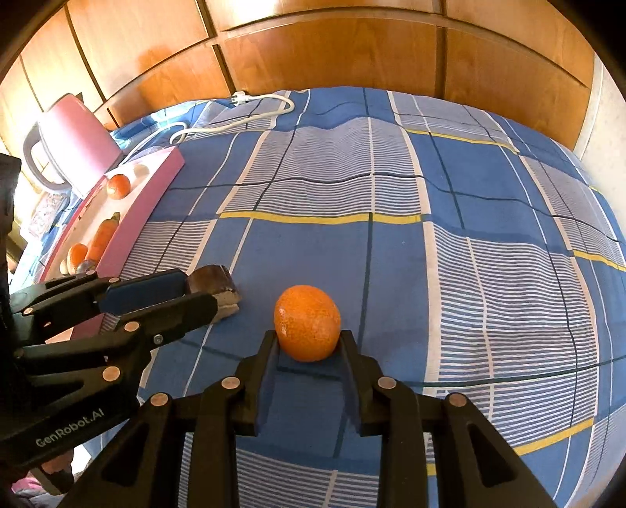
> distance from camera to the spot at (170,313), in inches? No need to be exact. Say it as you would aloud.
Four inches.
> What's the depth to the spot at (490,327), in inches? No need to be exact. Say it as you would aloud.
Four inches.
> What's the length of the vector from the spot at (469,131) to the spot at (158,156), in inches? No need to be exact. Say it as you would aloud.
Seventeen inches.
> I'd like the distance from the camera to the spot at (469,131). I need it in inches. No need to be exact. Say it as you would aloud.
Nine inches.
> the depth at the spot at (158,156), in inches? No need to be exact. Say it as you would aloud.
Ten inches.
